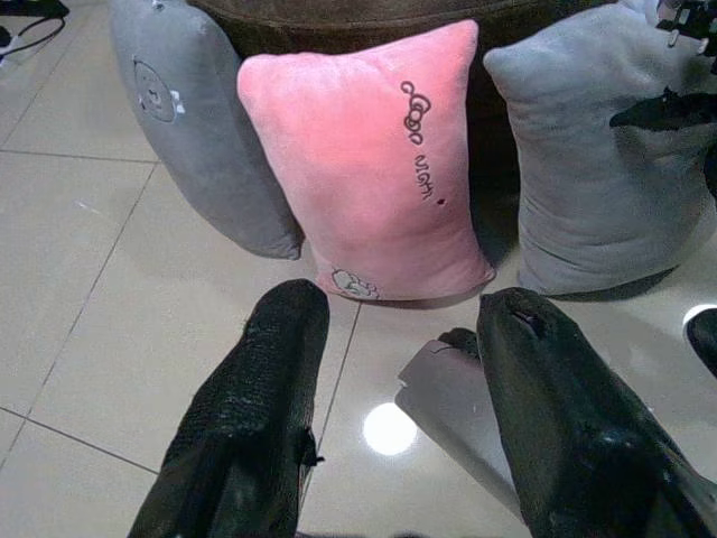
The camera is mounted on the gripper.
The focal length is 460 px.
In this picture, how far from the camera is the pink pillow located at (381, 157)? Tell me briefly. Roughly 46.6 centimetres from the viewpoint.
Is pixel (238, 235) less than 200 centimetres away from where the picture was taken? yes
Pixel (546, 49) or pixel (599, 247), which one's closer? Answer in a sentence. Pixel (546, 49) is closest.
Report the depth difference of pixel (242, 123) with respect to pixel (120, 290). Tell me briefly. Looks like -31.5 centimetres.
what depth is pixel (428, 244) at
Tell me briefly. 55.5 centimetres.
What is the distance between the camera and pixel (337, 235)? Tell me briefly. About 57.9 centimetres.
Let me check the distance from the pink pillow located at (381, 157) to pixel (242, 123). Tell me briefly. About 20.8 centimetres.
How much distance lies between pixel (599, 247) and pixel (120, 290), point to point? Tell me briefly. Straight line: 83.2 centimetres.
